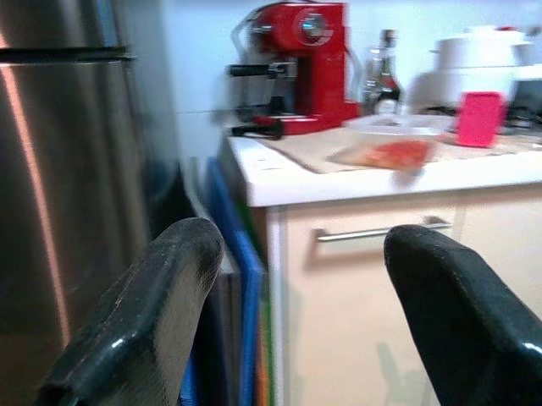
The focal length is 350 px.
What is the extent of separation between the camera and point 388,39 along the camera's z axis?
90.8 cm

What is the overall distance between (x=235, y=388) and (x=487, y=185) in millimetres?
491

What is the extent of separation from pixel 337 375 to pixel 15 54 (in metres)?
0.69

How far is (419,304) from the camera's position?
3.26 inches

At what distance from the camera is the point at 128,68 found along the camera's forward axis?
38.6 cm

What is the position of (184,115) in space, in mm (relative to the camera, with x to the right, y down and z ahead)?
(-245, -243, 948)

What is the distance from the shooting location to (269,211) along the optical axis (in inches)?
19.41

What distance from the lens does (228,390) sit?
48.5cm

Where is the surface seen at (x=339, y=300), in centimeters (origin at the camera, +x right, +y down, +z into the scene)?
(11.3, 16.5, 58.4)

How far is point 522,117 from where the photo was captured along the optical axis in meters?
0.78

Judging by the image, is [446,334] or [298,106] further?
[298,106]

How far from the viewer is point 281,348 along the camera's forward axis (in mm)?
602

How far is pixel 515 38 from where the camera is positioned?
849 millimetres

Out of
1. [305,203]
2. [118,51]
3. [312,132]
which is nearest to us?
[118,51]

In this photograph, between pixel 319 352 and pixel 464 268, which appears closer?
pixel 464 268

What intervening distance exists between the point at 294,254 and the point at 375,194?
0.497ft

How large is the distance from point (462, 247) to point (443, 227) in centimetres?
54.4

